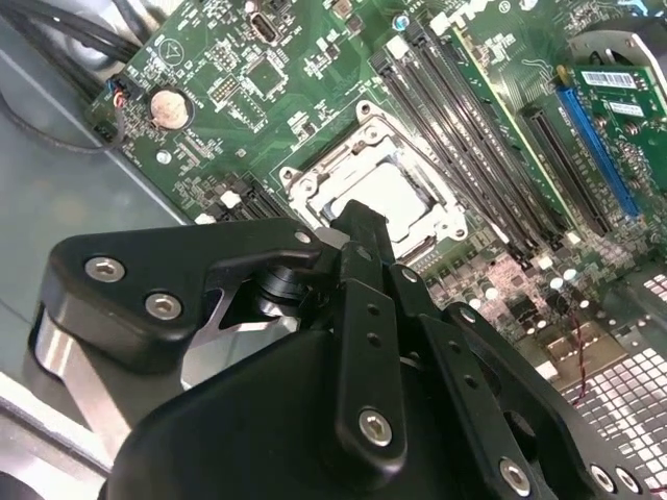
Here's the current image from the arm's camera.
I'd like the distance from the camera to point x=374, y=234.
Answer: 14.7 cm
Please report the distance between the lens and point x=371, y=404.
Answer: 6.7 cm
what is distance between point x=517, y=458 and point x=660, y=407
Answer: 34.9 cm
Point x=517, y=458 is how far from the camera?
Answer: 6.9 cm
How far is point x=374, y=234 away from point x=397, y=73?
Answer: 10.9 cm
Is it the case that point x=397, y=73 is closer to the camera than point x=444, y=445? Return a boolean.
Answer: false
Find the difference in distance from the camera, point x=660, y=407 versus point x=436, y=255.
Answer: 5.9 cm
